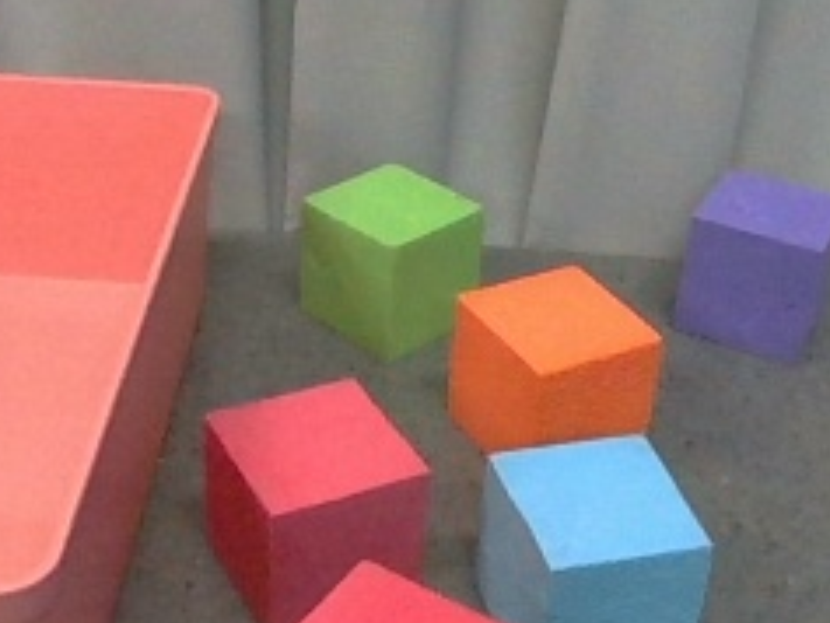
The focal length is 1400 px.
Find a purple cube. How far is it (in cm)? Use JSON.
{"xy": [765, 236], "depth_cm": 63.0}
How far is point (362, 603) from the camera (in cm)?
42.0
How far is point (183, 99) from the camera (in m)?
0.627
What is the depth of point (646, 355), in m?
0.555
